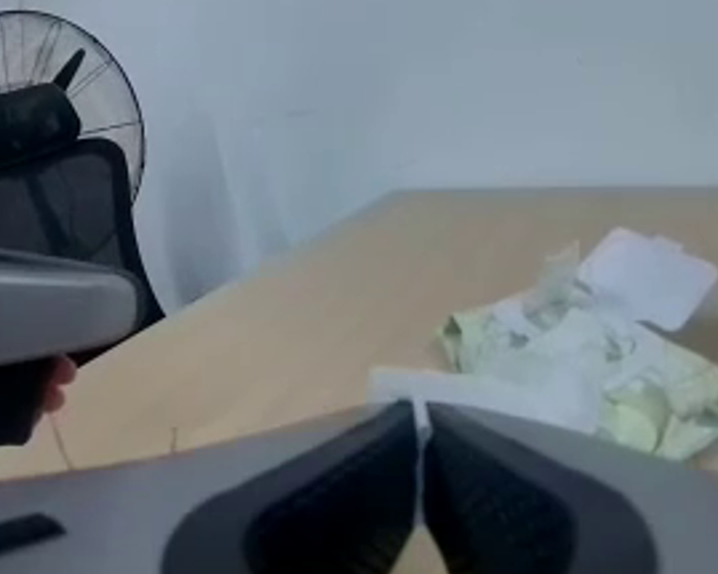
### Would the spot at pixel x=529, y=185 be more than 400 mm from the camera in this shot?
Yes

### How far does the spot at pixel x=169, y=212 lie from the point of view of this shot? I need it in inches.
About 65 in

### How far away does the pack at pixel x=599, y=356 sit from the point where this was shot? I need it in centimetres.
About 20 cm

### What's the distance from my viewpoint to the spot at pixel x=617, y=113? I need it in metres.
About 0.61 m

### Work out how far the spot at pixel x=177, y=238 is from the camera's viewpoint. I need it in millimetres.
About 1698 mm

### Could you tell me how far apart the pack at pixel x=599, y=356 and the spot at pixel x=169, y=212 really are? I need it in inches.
About 69 in

